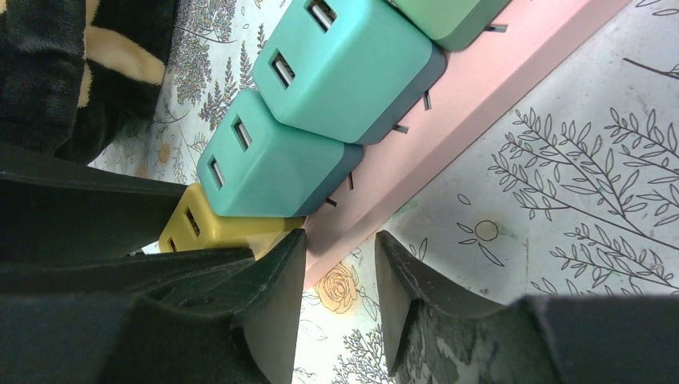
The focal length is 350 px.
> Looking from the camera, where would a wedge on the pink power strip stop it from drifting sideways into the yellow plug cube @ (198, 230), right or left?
Left
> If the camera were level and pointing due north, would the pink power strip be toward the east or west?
East
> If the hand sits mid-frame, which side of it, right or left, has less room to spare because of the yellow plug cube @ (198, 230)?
Left
